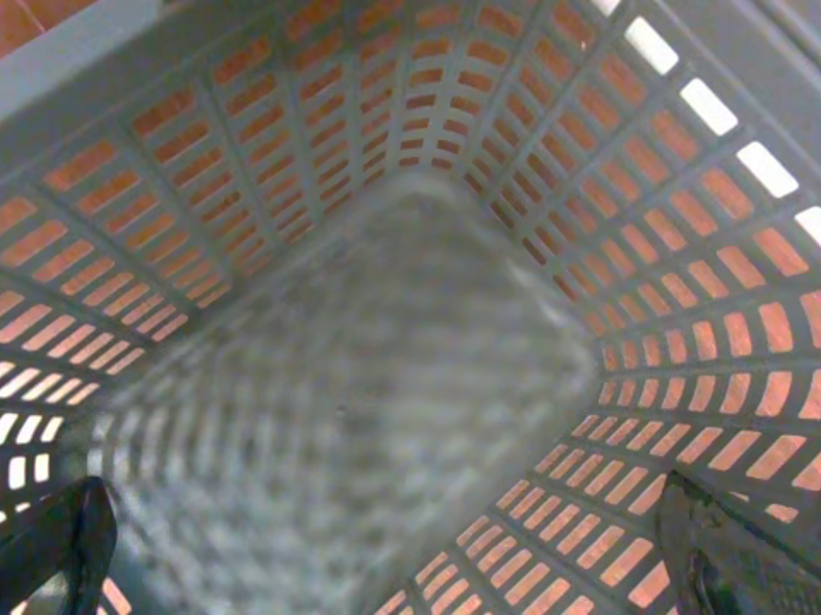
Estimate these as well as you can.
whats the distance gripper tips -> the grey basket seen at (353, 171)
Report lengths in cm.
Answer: around 31.1 centimetres
